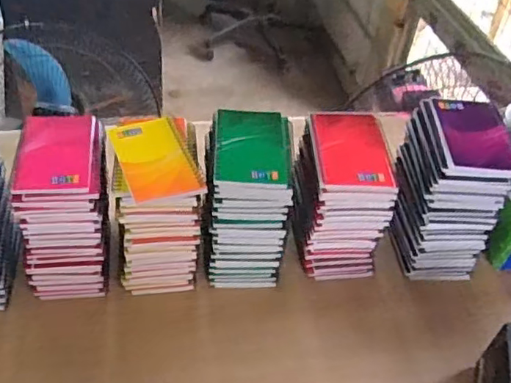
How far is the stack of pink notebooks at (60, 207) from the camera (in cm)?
69.6
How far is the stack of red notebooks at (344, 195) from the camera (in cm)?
72.7
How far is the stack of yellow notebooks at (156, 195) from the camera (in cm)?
70.4
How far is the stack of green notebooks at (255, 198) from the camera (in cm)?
71.7
